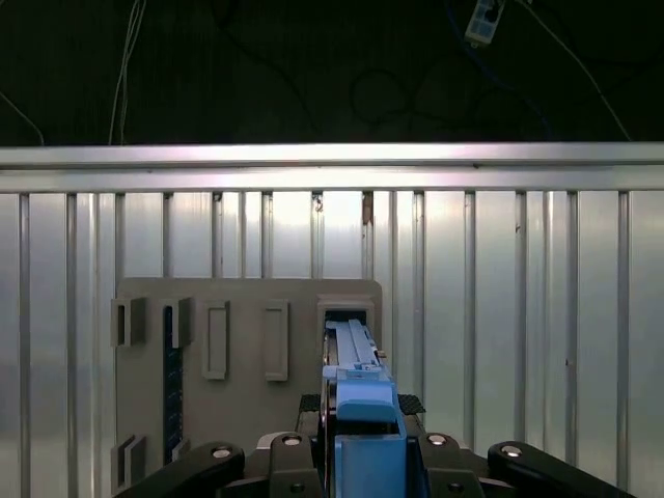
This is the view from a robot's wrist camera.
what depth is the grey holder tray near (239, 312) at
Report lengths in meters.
About 0.318 m.

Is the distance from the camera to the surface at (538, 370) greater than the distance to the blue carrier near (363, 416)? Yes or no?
Yes.

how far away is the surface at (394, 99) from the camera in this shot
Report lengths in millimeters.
About 1150 mm.

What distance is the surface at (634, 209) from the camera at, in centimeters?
About 32.0 cm.

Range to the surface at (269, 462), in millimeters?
About 102 mm.

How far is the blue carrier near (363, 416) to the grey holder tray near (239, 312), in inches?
About 8.2 in.

